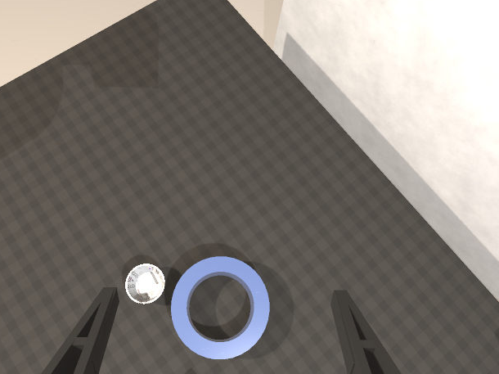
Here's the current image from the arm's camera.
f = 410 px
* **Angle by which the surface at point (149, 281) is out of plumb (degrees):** 90
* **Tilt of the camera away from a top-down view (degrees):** 18
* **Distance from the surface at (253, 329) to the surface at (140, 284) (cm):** 15
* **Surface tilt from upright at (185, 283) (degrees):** 90
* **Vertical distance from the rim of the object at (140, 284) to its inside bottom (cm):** 3
